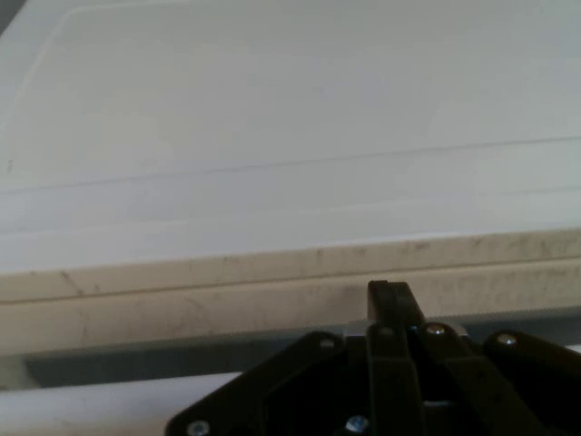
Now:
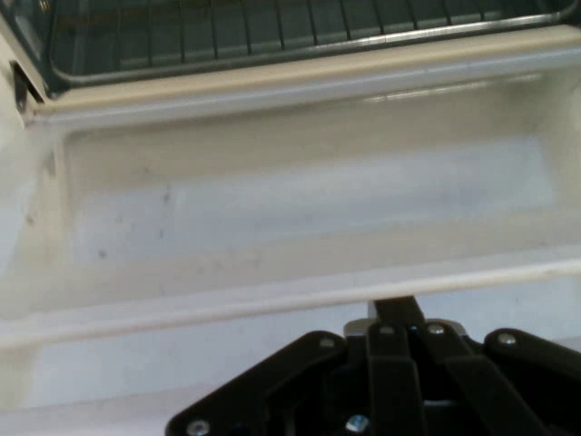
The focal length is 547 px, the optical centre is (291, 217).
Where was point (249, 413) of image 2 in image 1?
on the gripper
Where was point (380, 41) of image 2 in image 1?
out of view
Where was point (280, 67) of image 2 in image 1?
out of view
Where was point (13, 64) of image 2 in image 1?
out of view
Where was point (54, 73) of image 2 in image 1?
out of view
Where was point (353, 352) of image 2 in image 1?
on the gripper
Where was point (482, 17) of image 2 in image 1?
out of view
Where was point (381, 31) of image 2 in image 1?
out of view
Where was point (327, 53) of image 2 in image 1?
out of view
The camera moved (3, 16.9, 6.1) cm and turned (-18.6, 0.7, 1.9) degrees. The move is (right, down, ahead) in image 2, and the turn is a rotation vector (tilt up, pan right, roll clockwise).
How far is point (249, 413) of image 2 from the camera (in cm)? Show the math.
Same point in image 1: it moves with the camera, so can't triangulate
Estimated depth ≈ 10.6 cm
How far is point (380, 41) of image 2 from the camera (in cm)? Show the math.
Same point in image 1: out of view, so can't triangulate
Estimated depth ≈ 38.8 cm
